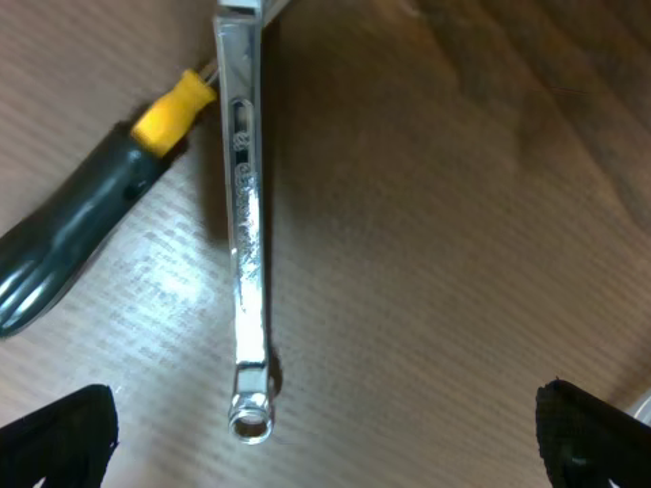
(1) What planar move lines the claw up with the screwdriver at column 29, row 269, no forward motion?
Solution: 0.086 metres left; 0.011 metres up
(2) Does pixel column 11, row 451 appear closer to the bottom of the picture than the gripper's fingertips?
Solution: yes
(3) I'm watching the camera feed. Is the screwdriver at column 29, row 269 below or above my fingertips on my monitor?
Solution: above
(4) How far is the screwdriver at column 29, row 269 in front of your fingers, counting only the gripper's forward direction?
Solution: 0.039 metres
